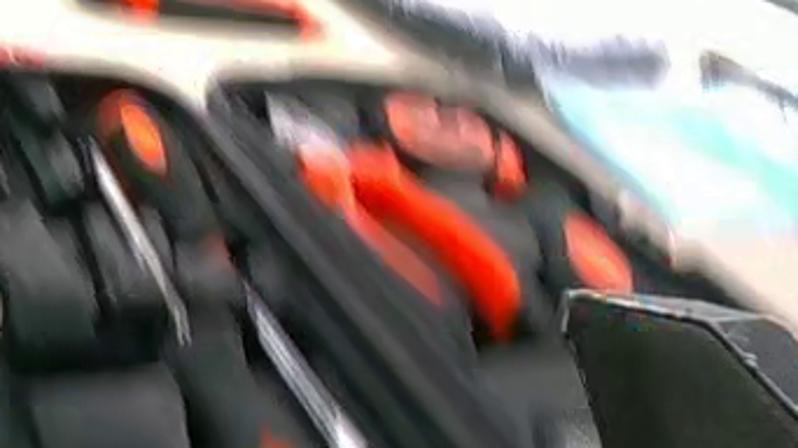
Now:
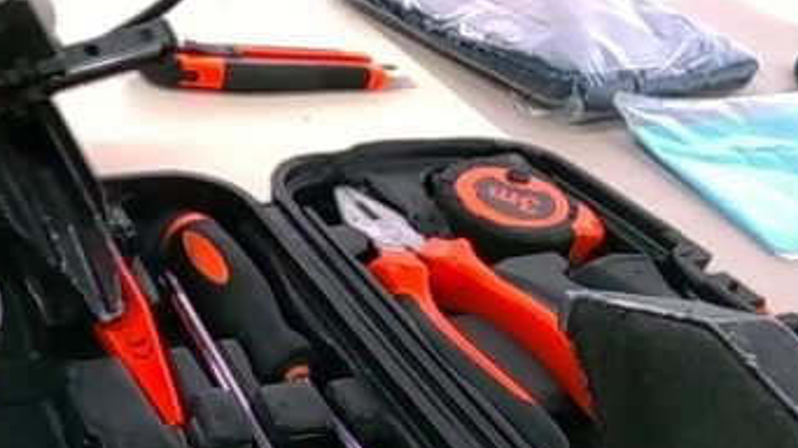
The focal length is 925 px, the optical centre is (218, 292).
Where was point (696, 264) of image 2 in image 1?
[611, 217]
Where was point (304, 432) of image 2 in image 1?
[221, 306]
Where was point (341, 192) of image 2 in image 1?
[274, 110]
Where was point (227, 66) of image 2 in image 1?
out of view
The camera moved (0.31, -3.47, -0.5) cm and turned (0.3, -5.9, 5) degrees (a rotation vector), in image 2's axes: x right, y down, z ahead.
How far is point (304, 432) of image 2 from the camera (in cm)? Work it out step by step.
Match in image 1: (221, 306)
Lens distortion: small
Without the rotation = (221, 306) rotated by (-0.3, 5.9, -5) degrees = (318, 306)
Shift in y = 306 − 432 = -126 px
Pixels from centre = 306 − 292 = 14 px
Depth = (focal length × move down − pixels from centre × move ahead) / shift = (925 × (-3.47) − 14 × (-0.5)) / (-126) = (-3209.75 − (-7)) / (-126) = -3202.75 / (-126) = 25.4 cm
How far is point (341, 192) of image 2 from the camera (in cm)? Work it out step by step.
Match in image 1: (274, 110)
Lens distortion: small
Without the rotation = (274, 110) rotated by (-0.3, 5.9, -5) degrees = (354, 105)
Shift in y = 105 − 192 = -87 px
Pixels from centre = 105 − 292 = -187 px
Depth = (focal length × move down − pixels from centre × move ahead) / shift = (925 × (-3.47) − (-187) × (-0.5)) / (-87) = (-3209.75 − 93.5) / (-87) = -3303.25 / (-87) = 38.0 cm
